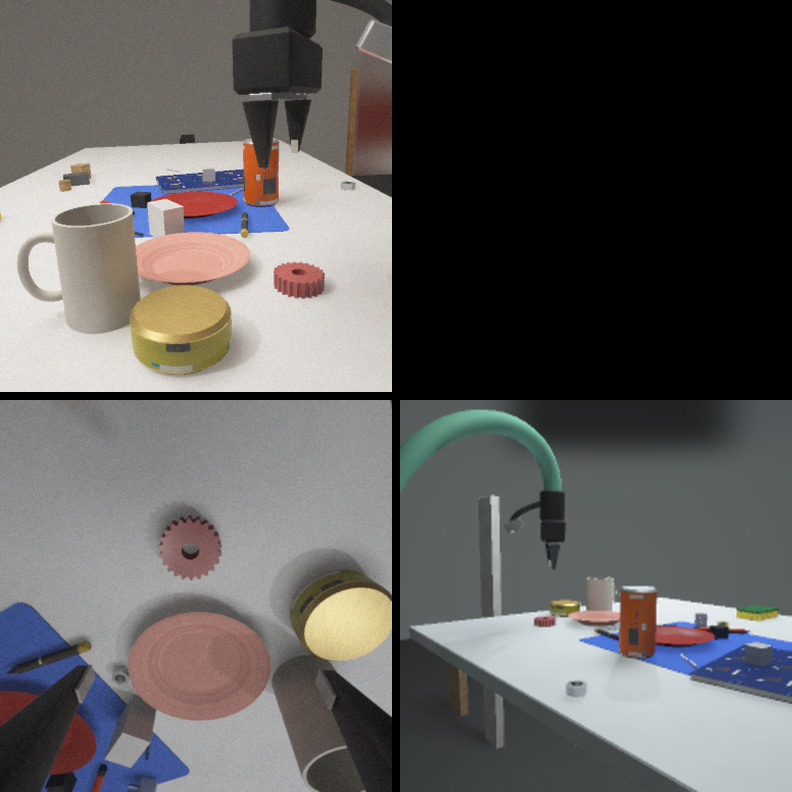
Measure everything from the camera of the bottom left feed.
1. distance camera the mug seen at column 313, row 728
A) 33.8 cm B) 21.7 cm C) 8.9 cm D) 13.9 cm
B) 21.7 cm
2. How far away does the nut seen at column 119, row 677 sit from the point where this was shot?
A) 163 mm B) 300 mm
B) 300 mm
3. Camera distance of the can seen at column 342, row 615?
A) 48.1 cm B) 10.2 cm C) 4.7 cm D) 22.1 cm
D) 22.1 cm
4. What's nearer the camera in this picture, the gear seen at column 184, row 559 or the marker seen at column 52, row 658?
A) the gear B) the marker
A) the gear
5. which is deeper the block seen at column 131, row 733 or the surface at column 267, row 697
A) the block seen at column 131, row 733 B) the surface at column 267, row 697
B) the surface at column 267, row 697
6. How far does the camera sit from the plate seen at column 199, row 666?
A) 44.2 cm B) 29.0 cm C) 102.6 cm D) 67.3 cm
B) 29.0 cm
